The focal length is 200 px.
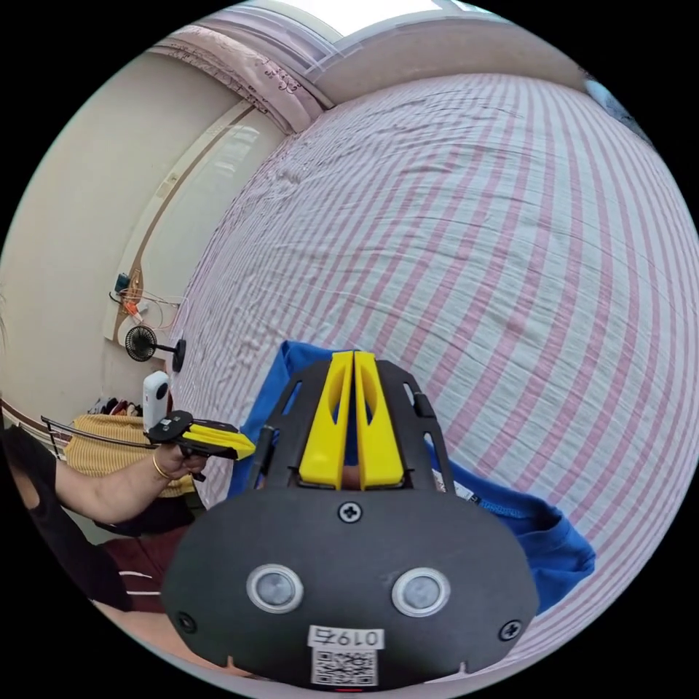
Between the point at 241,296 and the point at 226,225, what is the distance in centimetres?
95.9

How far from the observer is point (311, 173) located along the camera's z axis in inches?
20.48

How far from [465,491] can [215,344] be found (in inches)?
28.43

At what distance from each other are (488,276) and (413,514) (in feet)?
0.704

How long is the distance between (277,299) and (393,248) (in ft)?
0.887

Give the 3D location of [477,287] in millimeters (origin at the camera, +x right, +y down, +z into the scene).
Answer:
(127, -66, 176)

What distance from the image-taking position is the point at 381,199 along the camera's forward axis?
291 mm

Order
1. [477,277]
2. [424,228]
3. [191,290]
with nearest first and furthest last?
[477,277], [424,228], [191,290]

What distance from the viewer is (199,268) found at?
1097 millimetres

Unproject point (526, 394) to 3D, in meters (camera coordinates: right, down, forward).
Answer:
(0.149, 0.034, 0.133)

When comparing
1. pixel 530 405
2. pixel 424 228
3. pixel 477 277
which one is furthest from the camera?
pixel 424 228

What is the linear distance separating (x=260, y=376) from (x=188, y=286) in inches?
52.11

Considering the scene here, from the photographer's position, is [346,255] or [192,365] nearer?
[346,255]

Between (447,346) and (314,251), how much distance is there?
317 millimetres

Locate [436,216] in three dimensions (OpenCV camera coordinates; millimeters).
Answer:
(113, -181, 219)

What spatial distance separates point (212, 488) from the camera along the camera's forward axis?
43.3 cm

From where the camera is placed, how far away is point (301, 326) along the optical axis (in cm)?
34.3

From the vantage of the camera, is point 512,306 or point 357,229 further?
point 357,229

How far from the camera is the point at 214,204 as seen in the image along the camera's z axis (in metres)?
1.018

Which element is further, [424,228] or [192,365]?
[192,365]

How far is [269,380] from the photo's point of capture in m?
0.326

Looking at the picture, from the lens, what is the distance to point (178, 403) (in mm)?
788

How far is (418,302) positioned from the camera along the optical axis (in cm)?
21.2
